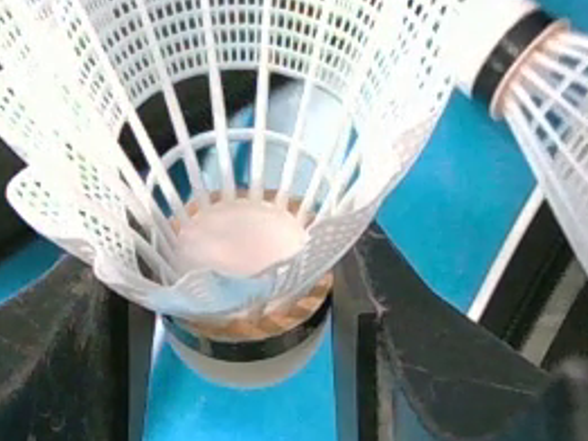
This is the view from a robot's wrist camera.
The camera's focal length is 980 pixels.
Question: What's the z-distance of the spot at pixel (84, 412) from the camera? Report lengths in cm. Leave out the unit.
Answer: 8.6

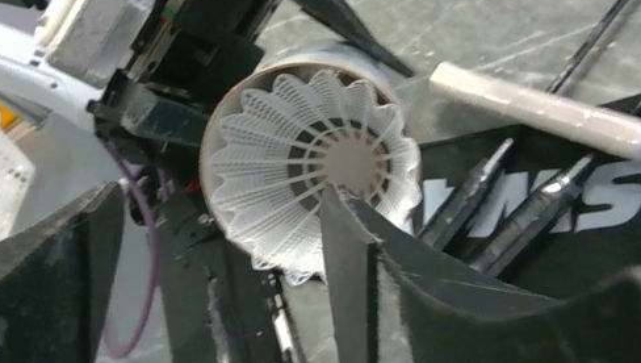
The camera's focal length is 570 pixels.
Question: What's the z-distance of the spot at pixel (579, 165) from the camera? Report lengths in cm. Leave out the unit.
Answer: 40.9

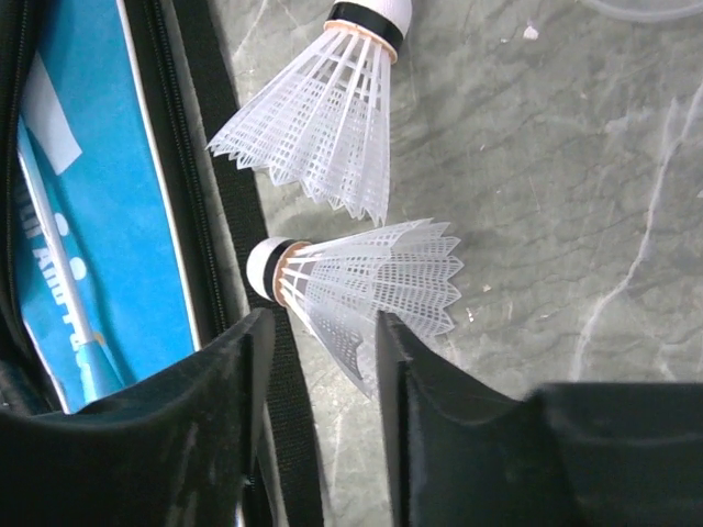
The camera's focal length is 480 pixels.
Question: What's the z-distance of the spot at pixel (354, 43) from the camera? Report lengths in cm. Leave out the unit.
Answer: 15.0

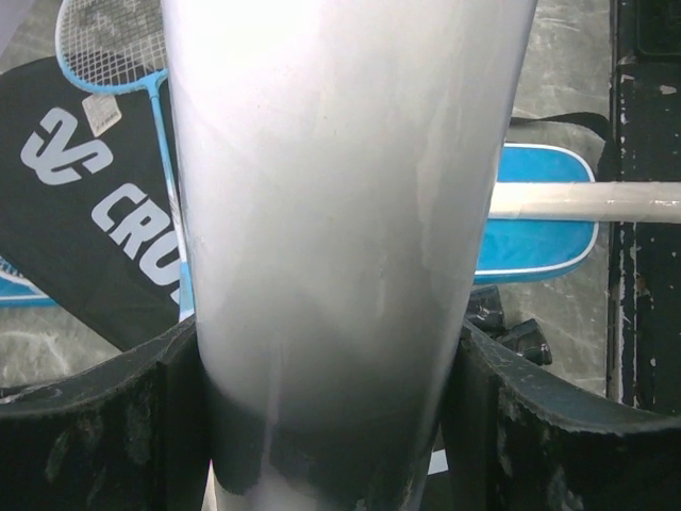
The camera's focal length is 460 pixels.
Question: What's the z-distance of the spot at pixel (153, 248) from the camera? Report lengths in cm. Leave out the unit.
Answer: 38.1

